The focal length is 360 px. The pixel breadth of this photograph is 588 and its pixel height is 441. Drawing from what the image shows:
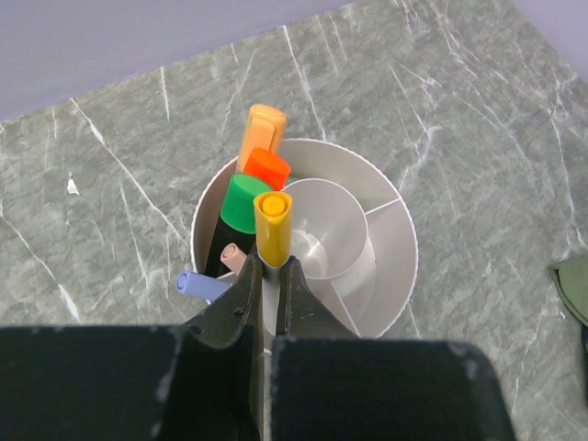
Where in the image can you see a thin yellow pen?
(274, 220)

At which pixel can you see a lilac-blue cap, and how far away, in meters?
(197, 285), 0.194 meters

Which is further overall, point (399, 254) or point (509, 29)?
point (509, 29)

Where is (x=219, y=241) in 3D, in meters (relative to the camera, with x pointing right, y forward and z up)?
(-0.046, 0.224, -0.011)

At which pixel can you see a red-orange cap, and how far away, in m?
(267, 168), 0.208 m

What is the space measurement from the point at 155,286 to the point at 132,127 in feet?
0.513

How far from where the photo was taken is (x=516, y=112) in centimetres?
42.9

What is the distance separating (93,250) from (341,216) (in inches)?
8.39

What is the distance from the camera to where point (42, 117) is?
1.093ft

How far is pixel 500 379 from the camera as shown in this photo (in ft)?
1.042

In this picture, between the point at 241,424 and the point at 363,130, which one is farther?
the point at 363,130

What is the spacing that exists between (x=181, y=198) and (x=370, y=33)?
0.305 metres

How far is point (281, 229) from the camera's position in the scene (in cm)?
11.3

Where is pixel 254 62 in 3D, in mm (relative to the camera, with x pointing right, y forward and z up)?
(-41, 392, 176)

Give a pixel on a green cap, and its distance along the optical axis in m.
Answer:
[243, 205], 0.205 m

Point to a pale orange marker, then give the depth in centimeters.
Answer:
(261,130), 21.2 centimeters

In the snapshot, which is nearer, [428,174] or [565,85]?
[428,174]

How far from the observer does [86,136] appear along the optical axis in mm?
333

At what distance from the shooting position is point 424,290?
1.099 feet

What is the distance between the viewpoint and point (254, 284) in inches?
4.30

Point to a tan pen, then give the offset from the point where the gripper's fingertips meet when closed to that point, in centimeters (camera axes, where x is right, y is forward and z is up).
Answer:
(233, 254), offset (-2.7, 5.3, 0.0)

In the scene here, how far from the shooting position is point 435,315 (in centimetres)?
32.8

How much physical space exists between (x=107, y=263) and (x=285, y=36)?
31.0cm
